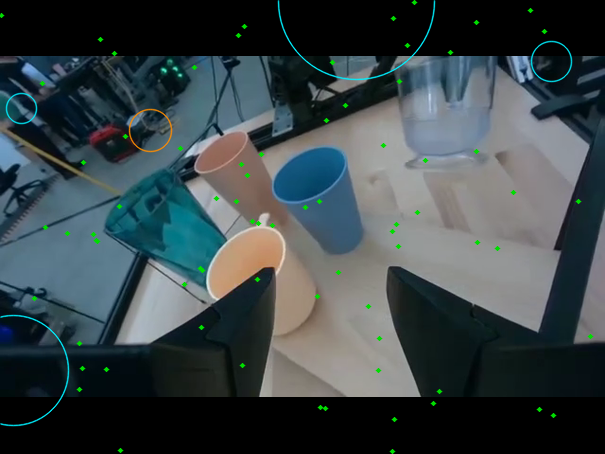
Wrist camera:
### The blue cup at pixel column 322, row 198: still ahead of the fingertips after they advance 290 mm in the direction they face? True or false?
false

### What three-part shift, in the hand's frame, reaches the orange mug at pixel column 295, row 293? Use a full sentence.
For the tool tip to get to the orange mug at pixel column 295, row 293, move it 20 mm to the left, 98 mm down and 151 mm forward.

